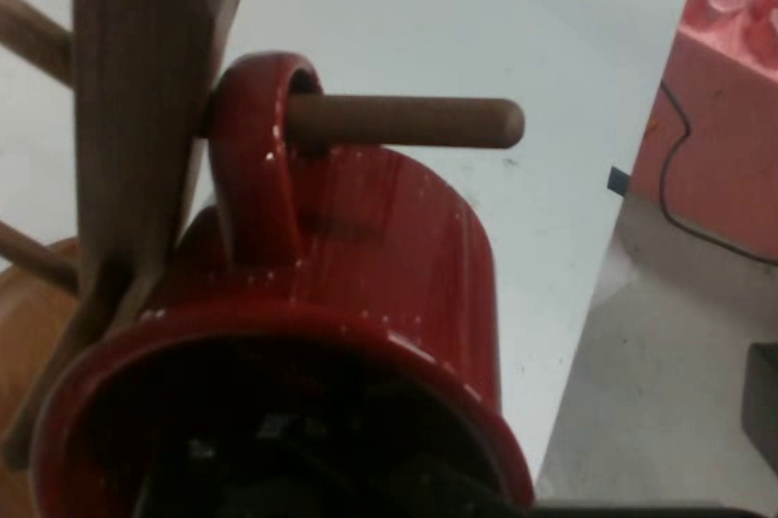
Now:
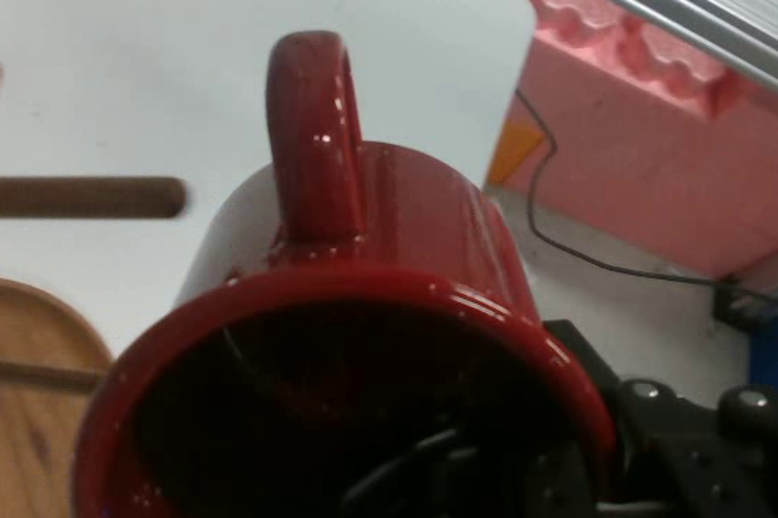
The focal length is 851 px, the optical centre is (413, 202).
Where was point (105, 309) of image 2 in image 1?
hidden
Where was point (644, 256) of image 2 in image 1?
[752, 256]
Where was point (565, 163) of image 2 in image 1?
[676, 155]
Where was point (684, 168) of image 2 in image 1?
out of view
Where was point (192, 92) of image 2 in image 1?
[342, 57]
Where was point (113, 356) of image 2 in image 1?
hidden
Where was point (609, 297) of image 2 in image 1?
[714, 297]
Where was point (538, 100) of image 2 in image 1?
hidden
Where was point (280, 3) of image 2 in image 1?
out of view
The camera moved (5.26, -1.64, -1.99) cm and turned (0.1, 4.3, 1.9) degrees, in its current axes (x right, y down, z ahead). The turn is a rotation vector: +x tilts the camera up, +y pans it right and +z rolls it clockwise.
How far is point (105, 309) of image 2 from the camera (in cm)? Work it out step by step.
Match in image 1: hidden, so can't triangulate
Depth by eye ≈ 45.4 cm
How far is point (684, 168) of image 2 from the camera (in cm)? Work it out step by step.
Match in image 1: out of view, so can't triangulate
Depth by eye ≈ 117.0 cm
